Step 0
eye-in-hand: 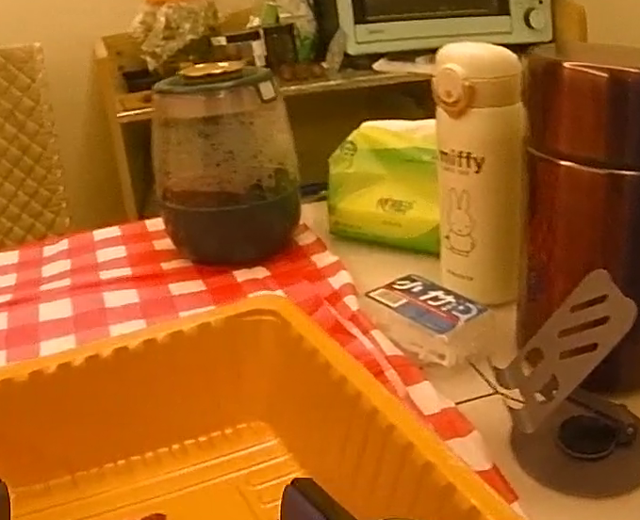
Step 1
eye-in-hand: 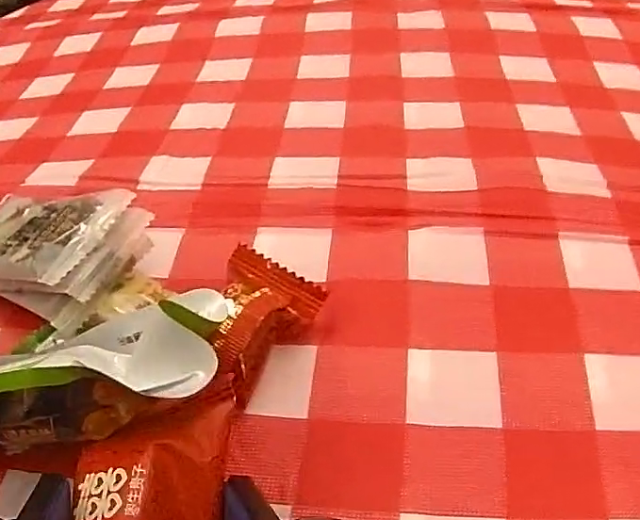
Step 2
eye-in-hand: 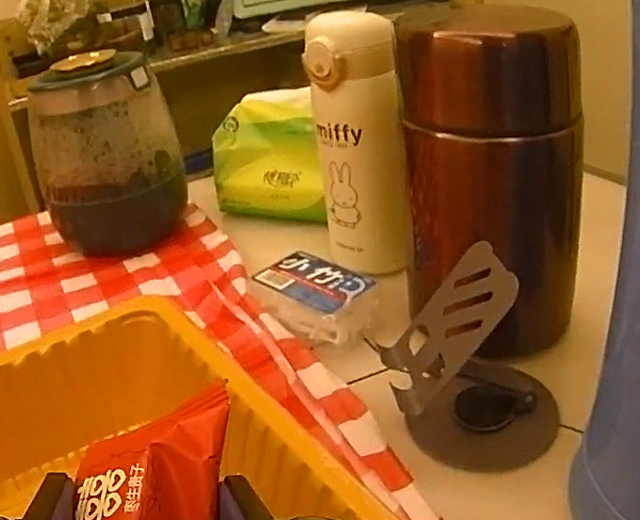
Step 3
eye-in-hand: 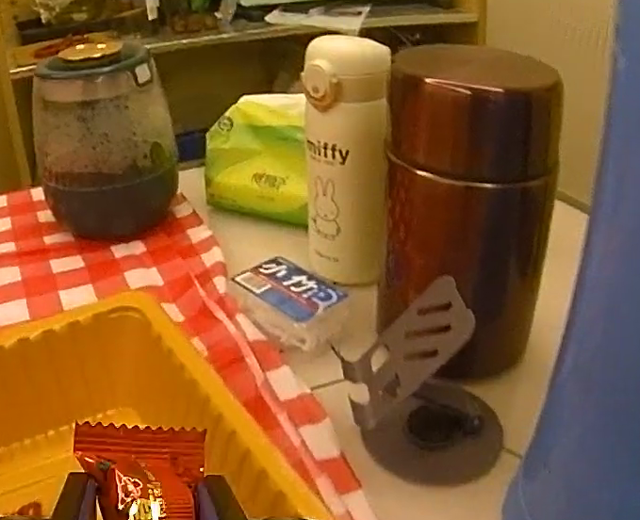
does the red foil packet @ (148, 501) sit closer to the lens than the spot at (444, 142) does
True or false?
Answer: True.
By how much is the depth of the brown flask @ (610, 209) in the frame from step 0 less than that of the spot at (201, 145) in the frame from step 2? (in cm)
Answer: 113.8
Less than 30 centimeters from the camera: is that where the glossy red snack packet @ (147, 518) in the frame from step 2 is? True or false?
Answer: True.
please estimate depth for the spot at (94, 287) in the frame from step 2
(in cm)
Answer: 54.1
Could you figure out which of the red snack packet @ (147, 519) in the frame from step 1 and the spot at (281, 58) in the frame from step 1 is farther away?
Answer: spot at (281, 58) in the frame from step 1
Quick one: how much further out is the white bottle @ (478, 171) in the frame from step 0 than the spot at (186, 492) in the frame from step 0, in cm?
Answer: 13.4
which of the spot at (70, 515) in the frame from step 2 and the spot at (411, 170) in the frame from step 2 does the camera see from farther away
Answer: spot at (411, 170) in the frame from step 2
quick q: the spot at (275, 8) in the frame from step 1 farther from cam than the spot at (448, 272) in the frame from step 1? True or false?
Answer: True.
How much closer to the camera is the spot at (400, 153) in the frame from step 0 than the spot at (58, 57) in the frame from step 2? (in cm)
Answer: 53.9
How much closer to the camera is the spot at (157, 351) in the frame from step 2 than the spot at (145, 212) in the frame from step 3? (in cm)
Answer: 22.7
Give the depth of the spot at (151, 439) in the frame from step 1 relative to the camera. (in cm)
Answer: 14.5
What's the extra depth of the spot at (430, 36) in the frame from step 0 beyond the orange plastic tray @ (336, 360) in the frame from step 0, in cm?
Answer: 91.1
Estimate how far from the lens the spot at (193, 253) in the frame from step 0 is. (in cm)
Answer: 60.9
